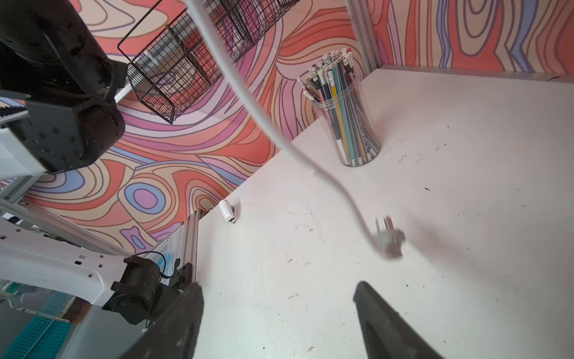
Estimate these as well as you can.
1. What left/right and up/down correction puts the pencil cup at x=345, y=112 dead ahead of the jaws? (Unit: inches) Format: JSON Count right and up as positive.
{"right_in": 4.4, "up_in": 1.2}
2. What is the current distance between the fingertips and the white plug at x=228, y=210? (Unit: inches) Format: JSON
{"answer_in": 17.6}
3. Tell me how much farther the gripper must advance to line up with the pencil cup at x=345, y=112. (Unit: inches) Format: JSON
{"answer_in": 11.3}
